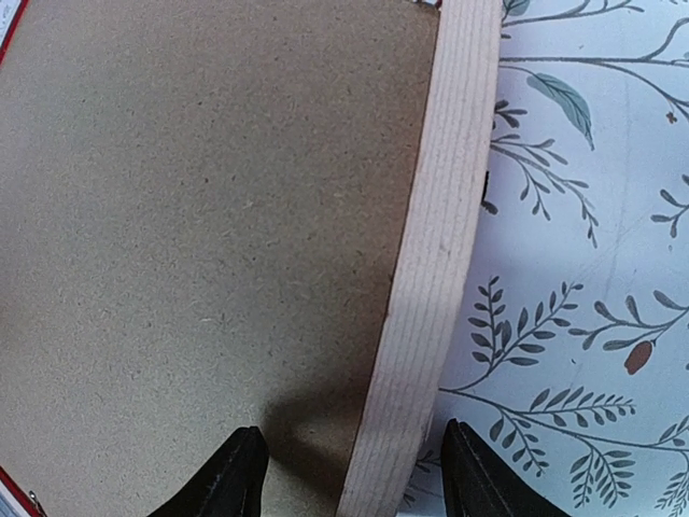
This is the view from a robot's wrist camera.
Prompt: Which sits closer to the camera, pixel (185, 350) or pixel (606, 418), in this frame? Use a full sentence.
Response: Of pixel (185, 350) and pixel (606, 418), nearest the camera position is pixel (606, 418).

Prompt: How much is the distance from pixel (606, 418) to pixel (143, 74) in millimeters? Use a full sentence.
Response: Between pixel (606, 418) and pixel (143, 74), the distance is 200 millimeters.

Prompt: Is pixel (143, 74) less than 250 millimeters away from where the picture was taken? True or false?
Response: True.

